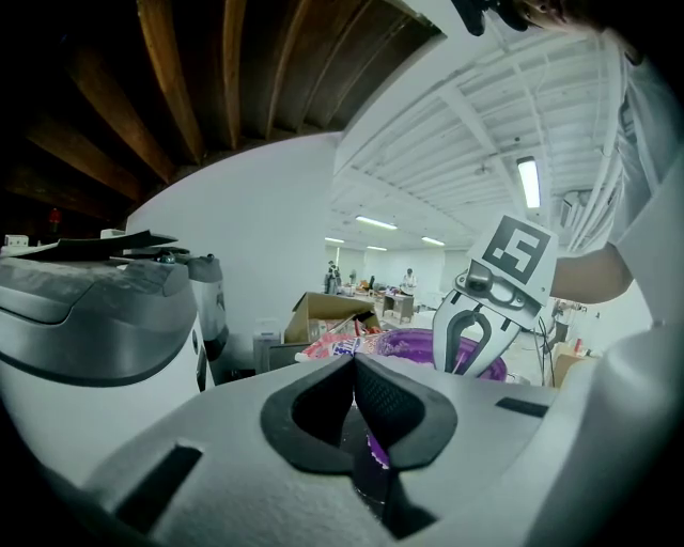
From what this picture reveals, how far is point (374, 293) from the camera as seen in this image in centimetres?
590.4

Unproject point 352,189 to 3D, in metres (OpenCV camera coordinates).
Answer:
(0.092, -1.511, 2.747)

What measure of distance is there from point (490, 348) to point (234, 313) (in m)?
1.444

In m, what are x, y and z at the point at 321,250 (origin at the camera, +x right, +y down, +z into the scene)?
(-0.241, -0.206, 1.480)

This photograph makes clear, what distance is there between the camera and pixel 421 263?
5797 millimetres

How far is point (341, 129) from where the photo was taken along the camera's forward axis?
1312mm

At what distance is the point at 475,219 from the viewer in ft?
10.009

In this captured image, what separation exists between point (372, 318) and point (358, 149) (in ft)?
5.469

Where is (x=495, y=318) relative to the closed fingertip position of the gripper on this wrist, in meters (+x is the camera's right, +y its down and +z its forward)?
(0.148, -0.005, 0.022)

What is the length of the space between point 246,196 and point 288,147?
0.568 meters

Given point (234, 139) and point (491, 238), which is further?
point (234, 139)

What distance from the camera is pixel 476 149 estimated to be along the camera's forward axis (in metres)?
1.255

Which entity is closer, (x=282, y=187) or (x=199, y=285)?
(x=199, y=285)

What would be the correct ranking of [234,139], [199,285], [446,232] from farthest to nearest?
1. [446,232]
2. [234,139]
3. [199,285]

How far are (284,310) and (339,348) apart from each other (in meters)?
1.100

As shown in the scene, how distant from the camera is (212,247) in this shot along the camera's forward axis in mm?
967

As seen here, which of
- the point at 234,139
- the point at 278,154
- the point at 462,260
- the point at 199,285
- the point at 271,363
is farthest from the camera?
the point at 462,260

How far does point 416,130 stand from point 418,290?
5.321 meters

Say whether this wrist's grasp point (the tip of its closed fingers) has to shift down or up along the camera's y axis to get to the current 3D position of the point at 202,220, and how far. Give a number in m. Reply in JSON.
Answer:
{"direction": "up", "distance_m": 0.430}

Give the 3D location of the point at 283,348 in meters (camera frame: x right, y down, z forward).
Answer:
(-0.189, 0.228, 0.438)

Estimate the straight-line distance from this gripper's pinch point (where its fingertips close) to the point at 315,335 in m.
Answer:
0.883

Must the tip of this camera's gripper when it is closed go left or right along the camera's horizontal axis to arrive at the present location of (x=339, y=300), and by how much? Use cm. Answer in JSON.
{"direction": "left", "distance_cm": 5.9}

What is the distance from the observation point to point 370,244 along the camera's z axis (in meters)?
5.960

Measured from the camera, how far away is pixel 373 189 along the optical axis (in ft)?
7.956

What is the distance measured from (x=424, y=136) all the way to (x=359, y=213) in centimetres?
258.1

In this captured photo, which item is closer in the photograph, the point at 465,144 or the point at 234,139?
the point at 234,139

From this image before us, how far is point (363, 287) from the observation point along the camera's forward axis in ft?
20.302
